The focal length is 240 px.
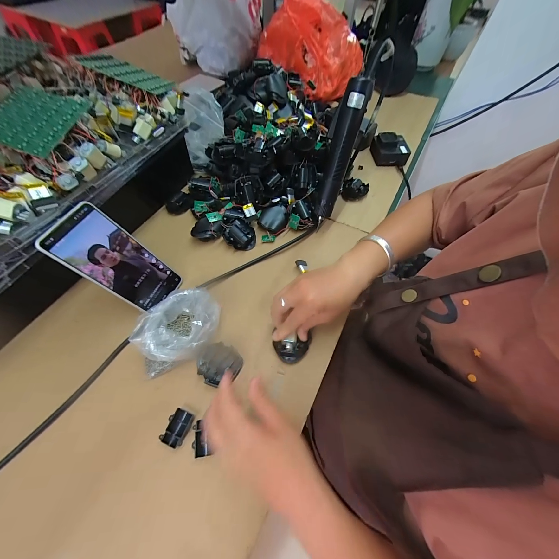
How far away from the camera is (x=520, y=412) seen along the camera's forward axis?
17.2 centimetres

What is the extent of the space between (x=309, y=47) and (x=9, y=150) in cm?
74.4

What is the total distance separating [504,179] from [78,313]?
586mm

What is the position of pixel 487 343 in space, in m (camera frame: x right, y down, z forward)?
(0.179, 0.055, 0.203)

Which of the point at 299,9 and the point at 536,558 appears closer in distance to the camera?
the point at 536,558

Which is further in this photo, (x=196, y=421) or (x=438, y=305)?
(x=196, y=421)

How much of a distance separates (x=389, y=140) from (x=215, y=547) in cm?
74.8

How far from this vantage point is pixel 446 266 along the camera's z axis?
0.256m

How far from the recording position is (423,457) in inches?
8.07

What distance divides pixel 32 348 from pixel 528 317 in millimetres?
589

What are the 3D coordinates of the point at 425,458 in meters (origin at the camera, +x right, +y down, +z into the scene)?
(0.126, 0.155, 0.203)

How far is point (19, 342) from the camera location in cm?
34.8

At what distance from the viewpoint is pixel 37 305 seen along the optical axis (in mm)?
357

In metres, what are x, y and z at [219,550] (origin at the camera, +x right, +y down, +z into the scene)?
(-0.060, 0.271, 0.236)

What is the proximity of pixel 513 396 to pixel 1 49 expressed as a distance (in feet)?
2.636

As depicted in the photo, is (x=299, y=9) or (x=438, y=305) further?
(x=299, y=9)

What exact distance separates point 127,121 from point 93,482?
0.482 meters

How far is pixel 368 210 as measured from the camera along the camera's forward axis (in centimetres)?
49.8

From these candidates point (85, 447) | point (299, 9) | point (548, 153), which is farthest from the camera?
point (299, 9)

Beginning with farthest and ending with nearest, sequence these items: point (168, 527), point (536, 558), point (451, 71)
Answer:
point (451, 71), point (168, 527), point (536, 558)

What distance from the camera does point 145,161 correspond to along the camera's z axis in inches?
15.09

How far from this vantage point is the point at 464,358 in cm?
21.8

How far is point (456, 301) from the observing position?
23.1 cm
